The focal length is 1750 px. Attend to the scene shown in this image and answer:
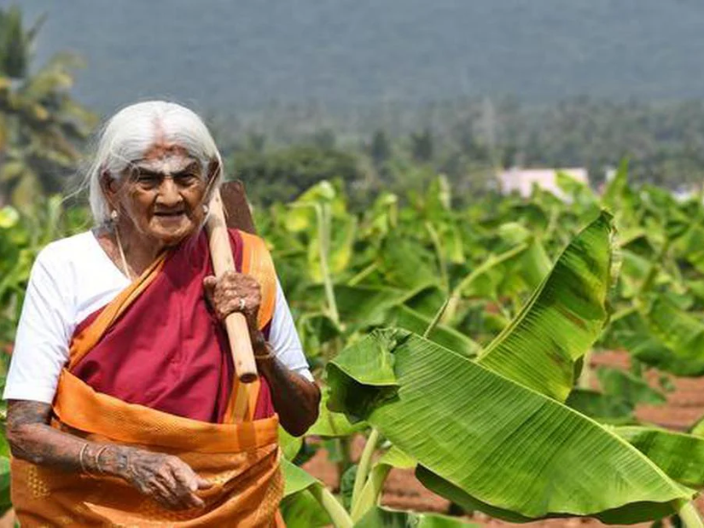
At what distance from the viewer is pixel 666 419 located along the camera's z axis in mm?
11214

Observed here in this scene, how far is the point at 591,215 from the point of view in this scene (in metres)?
11.2

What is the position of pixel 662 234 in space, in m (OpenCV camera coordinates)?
(2.84, -0.27, 15.99)

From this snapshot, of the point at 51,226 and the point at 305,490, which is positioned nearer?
the point at 305,490

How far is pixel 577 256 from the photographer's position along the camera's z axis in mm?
4362

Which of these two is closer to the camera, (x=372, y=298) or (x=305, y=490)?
(x=305, y=490)

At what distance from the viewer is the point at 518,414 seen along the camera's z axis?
12.6ft

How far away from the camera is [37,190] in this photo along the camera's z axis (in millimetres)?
58961

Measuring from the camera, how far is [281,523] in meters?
3.64

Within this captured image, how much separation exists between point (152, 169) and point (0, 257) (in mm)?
10143

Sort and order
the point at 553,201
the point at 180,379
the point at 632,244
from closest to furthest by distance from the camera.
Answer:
the point at 180,379, the point at 632,244, the point at 553,201

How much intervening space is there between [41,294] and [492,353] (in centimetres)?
160

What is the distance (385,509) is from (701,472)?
97 centimetres

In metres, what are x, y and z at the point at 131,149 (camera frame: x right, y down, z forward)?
(-0.41, -0.21, 3.26)

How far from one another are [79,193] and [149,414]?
522mm

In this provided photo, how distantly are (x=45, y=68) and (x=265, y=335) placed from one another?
63865 mm

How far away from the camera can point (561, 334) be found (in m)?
4.50

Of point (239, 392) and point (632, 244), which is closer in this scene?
point (239, 392)

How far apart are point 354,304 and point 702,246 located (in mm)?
2939

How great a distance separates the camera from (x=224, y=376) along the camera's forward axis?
327 centimetres

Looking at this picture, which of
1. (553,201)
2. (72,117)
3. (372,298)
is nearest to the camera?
(372,298)

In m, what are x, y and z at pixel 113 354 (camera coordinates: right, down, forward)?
(-0.44, 0.17, 3.21)

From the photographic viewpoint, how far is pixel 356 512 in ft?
14.6
